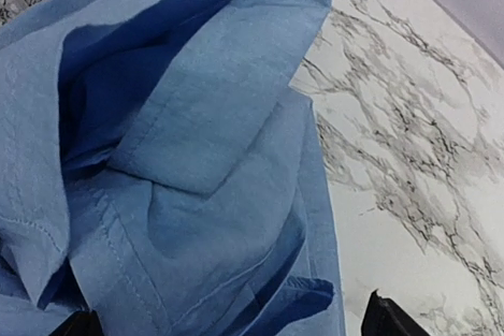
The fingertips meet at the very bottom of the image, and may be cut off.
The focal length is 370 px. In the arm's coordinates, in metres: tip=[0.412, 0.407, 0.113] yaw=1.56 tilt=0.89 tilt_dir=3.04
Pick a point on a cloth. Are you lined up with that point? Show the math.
Cloth: pixel (117, 159)
Where the gripper would land if lowered vertically: (214, 326)
Offset right in the picture ≈ -0.040 m
Offset up in the picture ≈ 0.067 m
Picture right, in the arm's axes = (cos(yaw), sin(yaw)) = (cos(1.56), sin(1.56)) = (0.011, 1.000)
Picture up, in the arm's axes = (-sin(yaw), cos(yaw)) = (-1.000, 0.011)
Move = offset right × picture right + offset up × picture up = -0.040 × (0.011, 1.000) + 0.067 × (-1.000, 0.011) = (-0.067, -0.039) m
New position = tip + move = (0.412, 0.407) + (-0.067, -0.039) = (0.345, 0.368) m
Length of the move = √((-0.067)² + (-0.039)²) = 0.078 m
Lined up (within 0.02 m)? 0.078 ≥ 0.02, so no
